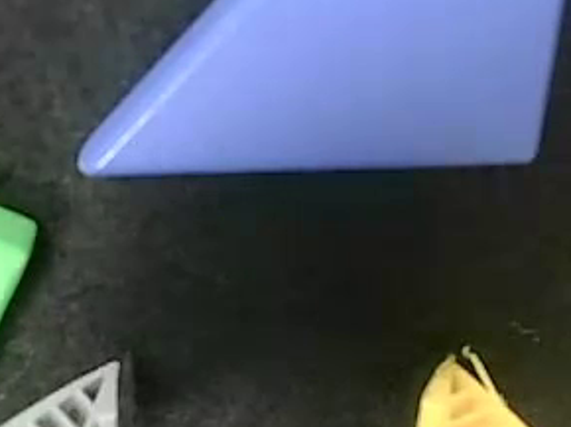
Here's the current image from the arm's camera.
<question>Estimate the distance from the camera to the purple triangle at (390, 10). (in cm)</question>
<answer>approx. 8.8cm</answer>
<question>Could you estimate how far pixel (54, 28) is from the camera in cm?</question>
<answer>approx. 9.3cm</answer>
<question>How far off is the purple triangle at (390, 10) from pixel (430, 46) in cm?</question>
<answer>approx. 0.5cm</answer>
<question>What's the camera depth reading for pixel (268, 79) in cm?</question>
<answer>approx. 9.1cm</answer>
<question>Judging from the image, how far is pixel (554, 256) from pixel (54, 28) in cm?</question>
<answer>approx. 6.5cm</answer>
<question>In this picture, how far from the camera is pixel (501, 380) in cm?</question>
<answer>approx. 12.3cm</answer>
